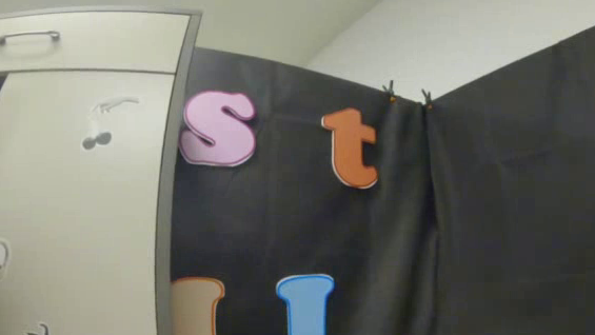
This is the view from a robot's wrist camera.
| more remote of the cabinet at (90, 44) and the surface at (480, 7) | the surface at (480, 7) |
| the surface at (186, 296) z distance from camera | 61.6 centimeters |
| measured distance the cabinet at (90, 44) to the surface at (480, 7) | 134.2 centimeters |
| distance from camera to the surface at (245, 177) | 79.4 centimeters |
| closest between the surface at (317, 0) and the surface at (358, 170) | the surface at (358, 170) |
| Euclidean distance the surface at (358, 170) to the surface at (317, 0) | 133.0 centimeters |
